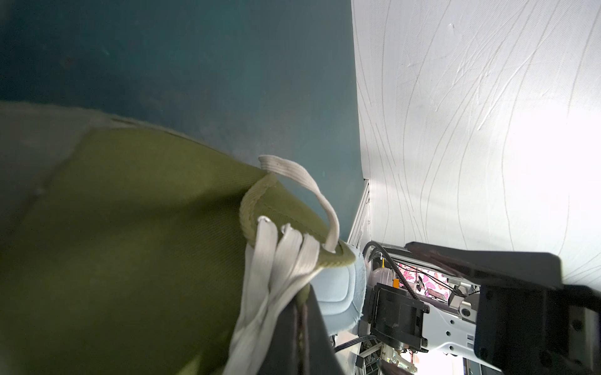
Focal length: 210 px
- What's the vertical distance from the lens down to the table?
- 118 mm
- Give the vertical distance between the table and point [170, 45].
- 0 mm
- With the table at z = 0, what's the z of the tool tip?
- 78 mm
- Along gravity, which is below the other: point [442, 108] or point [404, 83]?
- point [404, 83]
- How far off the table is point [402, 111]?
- 85 mm
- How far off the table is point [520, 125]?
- 288 mm
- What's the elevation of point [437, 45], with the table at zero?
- 137 mm
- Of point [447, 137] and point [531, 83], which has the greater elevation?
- point [531, 83]
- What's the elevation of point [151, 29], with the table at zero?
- 0 mm
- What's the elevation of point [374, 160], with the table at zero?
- 22 mm
